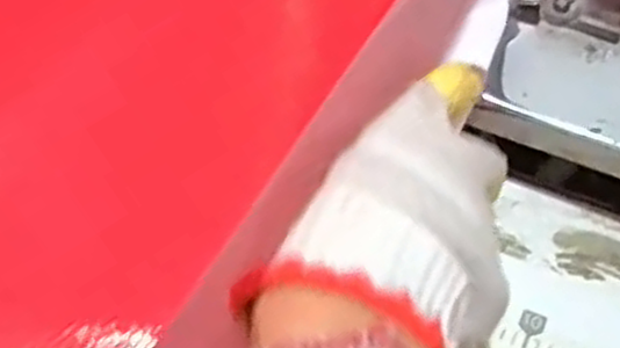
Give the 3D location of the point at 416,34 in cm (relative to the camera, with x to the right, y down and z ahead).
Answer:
(4.7, -6.1, 37.6)

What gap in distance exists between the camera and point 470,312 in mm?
279

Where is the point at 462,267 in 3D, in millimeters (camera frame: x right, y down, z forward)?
(50, 30, 275)

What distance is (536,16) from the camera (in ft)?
1.260

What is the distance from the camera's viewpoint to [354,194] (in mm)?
277

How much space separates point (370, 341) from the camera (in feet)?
0.771

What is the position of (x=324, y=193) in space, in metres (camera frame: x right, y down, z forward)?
(0.005, 0.006, 0.277)

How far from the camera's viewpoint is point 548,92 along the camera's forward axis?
14.27 inches

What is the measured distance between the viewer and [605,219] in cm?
38.0

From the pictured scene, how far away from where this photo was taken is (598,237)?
0.376 m

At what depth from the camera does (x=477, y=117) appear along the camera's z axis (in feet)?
1.203

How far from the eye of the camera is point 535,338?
348 millimetres
